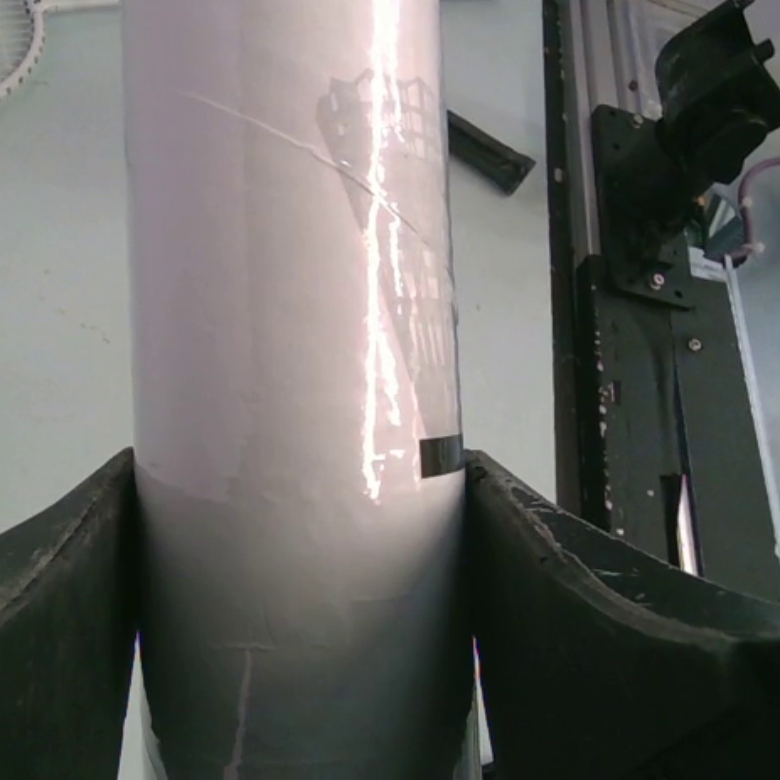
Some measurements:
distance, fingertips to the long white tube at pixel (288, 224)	58 mm
